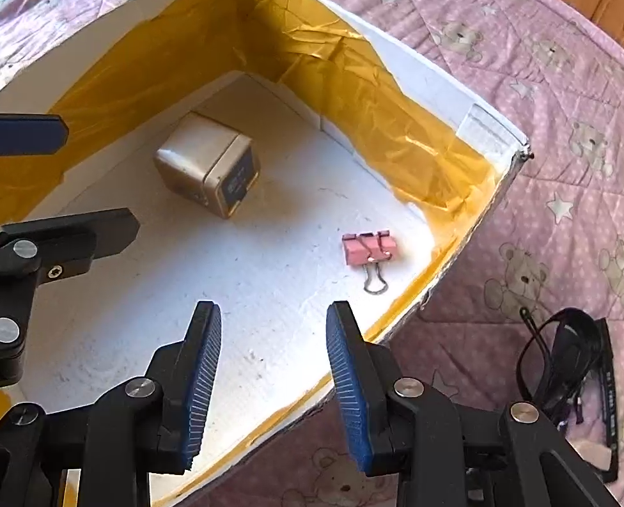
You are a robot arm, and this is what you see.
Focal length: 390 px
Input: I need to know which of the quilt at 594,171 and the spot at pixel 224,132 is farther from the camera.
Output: The quilt at 594,171.
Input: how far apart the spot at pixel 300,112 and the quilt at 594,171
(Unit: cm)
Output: 28.4 cm.
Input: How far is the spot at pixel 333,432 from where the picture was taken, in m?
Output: 0.225 m.
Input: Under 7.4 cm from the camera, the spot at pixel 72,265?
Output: No.
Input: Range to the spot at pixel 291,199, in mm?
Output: 277 mm.
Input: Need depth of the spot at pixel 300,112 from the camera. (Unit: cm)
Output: 29.4 cm.
